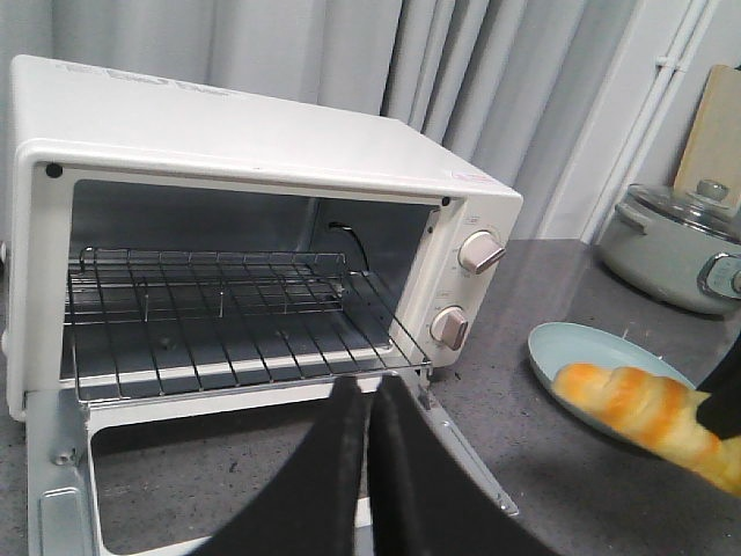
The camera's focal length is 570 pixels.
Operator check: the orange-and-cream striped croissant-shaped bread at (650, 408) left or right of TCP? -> right
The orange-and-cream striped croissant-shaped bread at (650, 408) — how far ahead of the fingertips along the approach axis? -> Estimated 205 mm.
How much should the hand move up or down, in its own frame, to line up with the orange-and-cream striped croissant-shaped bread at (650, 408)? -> The gripper should go 145 mm down.
